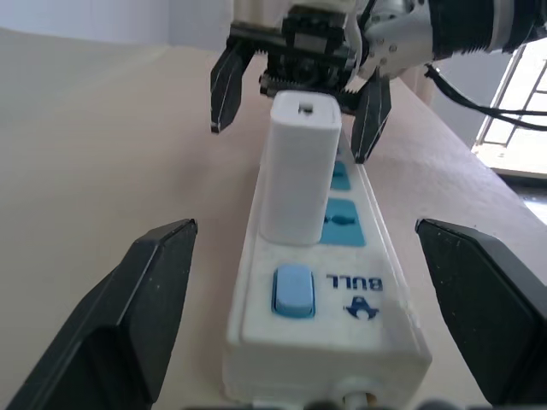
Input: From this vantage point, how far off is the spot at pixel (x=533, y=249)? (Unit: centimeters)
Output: 19.9
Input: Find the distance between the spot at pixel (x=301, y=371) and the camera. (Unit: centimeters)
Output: 9.7
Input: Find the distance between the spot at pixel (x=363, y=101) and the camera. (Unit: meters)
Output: 0.187
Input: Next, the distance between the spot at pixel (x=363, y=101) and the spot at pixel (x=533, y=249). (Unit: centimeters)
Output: 13.6
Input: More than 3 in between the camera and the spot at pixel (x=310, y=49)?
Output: yes
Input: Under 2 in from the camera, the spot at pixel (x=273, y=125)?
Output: no
